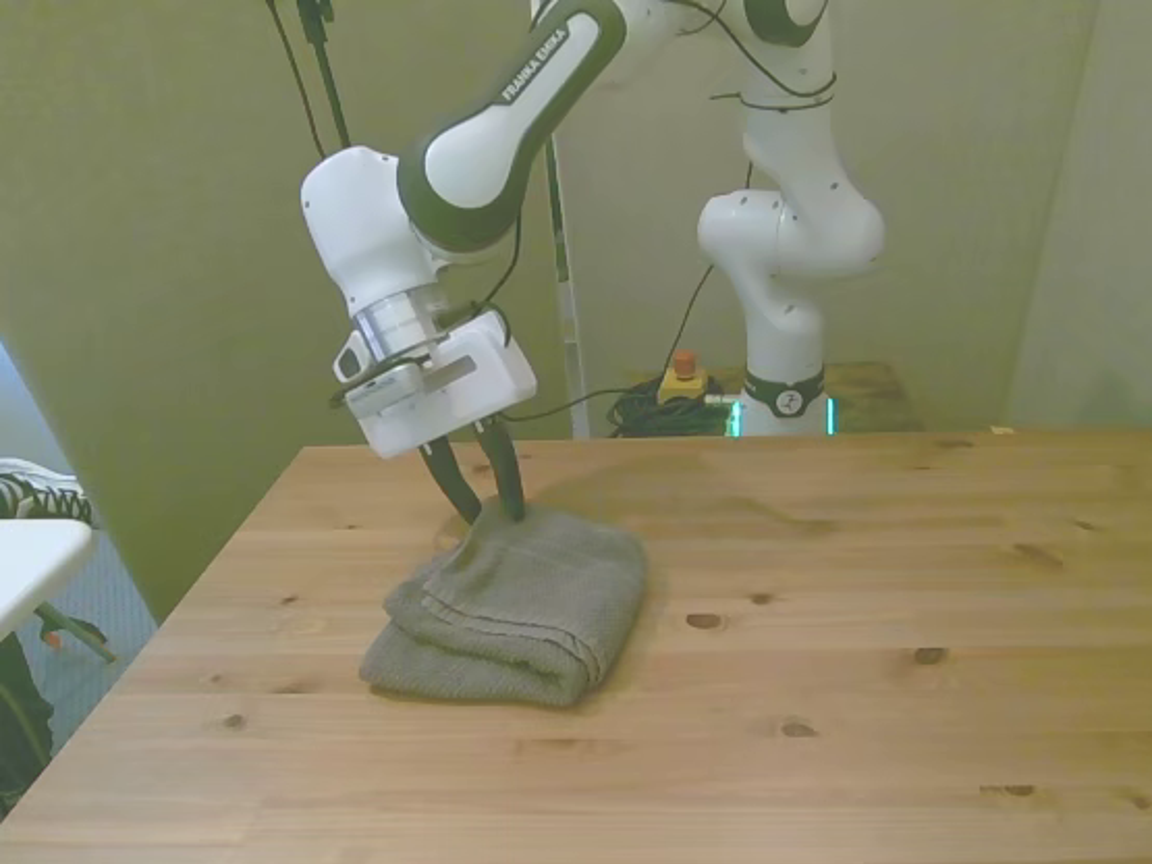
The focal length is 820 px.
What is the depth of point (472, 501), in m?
0.80
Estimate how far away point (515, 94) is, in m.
0.65
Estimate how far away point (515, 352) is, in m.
0.71
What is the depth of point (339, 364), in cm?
75.9
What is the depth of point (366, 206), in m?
0.69
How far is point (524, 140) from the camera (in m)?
0.65
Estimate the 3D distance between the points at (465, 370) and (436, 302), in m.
0.07
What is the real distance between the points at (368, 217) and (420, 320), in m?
0.09
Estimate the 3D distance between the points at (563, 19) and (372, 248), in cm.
24.4
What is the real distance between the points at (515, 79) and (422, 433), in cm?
31.3
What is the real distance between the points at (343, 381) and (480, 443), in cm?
14.6
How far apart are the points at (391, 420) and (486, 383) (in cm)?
12.9
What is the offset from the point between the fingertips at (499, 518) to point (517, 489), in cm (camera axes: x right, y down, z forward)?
2.2, -2.8, -2.4
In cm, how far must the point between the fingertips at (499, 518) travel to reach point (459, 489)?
4.8
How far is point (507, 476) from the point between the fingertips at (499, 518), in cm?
5.5
